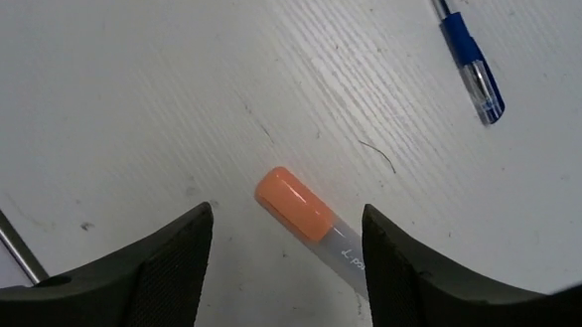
Between the marker at column 289, row 201 and the blue pen at column 477, row 75, which sits closer to the tool tip? -> That's the marker.
